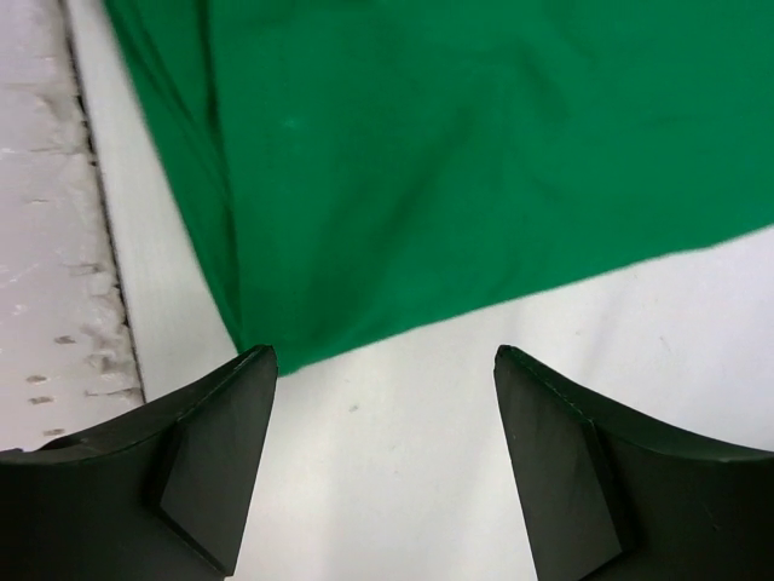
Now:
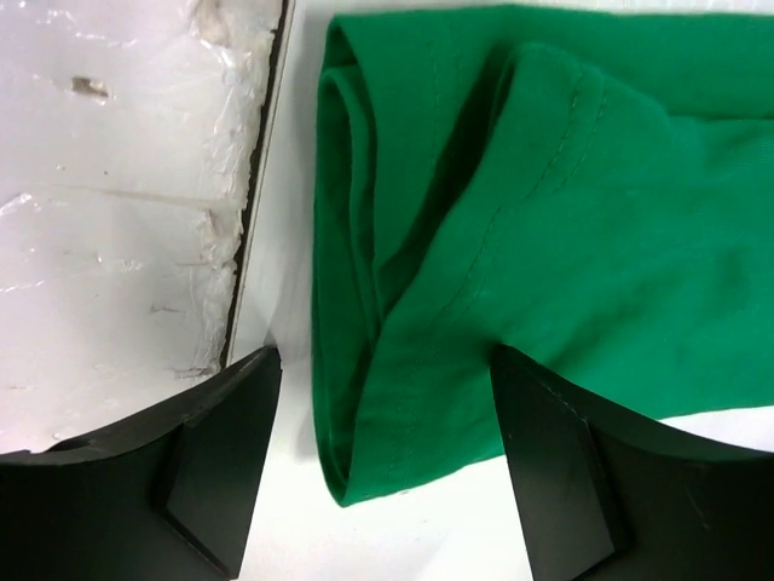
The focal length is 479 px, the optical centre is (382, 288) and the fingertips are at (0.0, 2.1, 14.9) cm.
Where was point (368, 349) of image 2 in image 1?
[229, 214]
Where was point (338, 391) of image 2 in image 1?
[223, 273]
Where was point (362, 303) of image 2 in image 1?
[207, 168]
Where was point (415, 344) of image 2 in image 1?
[263, 200]
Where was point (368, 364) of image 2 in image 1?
[233, 228]
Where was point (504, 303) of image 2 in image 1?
[323, 134]
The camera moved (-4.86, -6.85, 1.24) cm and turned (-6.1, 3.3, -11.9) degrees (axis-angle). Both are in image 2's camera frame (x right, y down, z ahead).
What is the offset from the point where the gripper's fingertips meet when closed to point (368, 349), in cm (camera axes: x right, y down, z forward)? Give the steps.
Match in image 1: (229, 214)
Lens distortion: small
Corrected for the turn = (229, 214) rotated by (6.1, -3.3, 11.9) degrees = (219, 124)
Disparity in y = 124 - 349 = -225 px
Pixels from centre = 124 - 288 = -164 px
Depth = (focal length * move down - pixels from centre * move ahead) / disparity = (479 * (-6.85) - (-164) * 1.24) / (-225) = (-3281.15 - (-203.36)) / (-225) = -3077.79 / (-225) = 13.7 cm
Right of the camera = (x - centre x) * depth / focal length = (368 - 382) * 13.7 / 479 = -0.4 cm
Down from the camera = (y - centre y) * depth / focal length = (349 - 288) * 13.7 / 479 = 1.7 cm
From the fingertips = (right, down, depth) - fingertips = (-0.4, 1.7, 13.7) - (0.0, 2.1, 14.9) = (-0.4, -0.4, -1.2) cm
Between the fingers? maybe
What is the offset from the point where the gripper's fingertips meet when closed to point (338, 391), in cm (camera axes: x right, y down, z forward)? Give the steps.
Match in image 1: (223, 273)
Lens distortion: small
Corrected for the turn = (223, 273) rotated by (6.1, -3.3, 11.9) degrees = (202, 184)
Disparity in y = 184 - 391 = -207 px
Pixels from centre = 184 - 288 = -104 px
Depth = (focal length * move down - pixels from centre * move ahead) / disparity = (479 * (-6.85) - (-104) * 1.24) / (-207) = (-3281.15 - (-128.96)) / (-207) = -3152.19 / (-207) = 15.2 cm
Right of the camera = (x - centre x) * depth / focal length = (338 - 382) * 15.2 / 479 = -1.4 cm
Down from the camera = (y - centre y) * depth / focal length = (391 - 288) * 15.2 / 479 = 3.3 cm
From the fingertips = (right, down, depth) - fingertips = (-1.4, 3.3, 15.2) - (0.0, 2.1, 14.9) = (-1.4, 1.2, 0.3) cm
Between the fingers? yes
